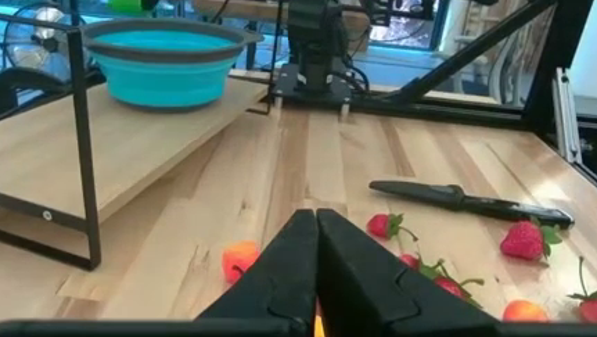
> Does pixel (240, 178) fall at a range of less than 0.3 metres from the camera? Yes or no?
no
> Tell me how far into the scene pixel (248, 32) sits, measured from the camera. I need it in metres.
0.583
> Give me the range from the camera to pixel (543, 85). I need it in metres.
0.716
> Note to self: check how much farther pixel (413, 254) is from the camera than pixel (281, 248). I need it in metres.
0.329
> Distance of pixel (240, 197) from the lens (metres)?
0.466
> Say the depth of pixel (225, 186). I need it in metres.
0.480
